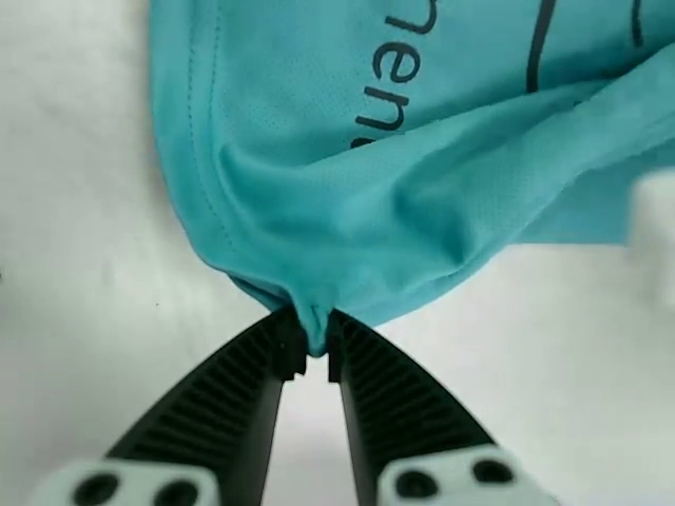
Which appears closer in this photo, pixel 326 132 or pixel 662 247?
pixel 326 132

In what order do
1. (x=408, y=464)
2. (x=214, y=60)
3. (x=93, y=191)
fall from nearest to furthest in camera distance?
(x=408, y=464), (x=214, y=60), (x=93, y=191)

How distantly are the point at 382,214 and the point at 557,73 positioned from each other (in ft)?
0.216

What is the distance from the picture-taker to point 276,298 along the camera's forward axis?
143 mm

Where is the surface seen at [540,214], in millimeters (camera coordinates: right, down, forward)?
(67, -12, 158)

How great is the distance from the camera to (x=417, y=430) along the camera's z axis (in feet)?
0.284

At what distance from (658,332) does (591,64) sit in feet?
0.348

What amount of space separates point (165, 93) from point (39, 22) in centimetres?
4.3

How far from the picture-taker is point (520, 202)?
0.143 m

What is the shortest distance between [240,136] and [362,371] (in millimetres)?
79

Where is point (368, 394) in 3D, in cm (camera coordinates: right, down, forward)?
(0.7, 2.9, 9.8)

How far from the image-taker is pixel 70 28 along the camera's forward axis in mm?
137

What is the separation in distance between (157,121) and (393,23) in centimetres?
7.2

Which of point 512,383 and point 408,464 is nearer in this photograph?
point 408,464

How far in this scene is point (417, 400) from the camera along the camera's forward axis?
9.4 centimetres

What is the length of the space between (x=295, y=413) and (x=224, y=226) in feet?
0.302

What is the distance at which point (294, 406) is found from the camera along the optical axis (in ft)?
0.640

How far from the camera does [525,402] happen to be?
0.194 m

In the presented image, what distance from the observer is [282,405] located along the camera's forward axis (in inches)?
7.67

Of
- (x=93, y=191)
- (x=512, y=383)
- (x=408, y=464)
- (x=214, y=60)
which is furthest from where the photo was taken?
(x=512, y=383)

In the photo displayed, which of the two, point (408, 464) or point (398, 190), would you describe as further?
point (398, 190)

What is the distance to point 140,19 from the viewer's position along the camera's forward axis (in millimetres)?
137

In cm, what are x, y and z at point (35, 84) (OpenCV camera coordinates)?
(-9.1, -5.0, 14.4)
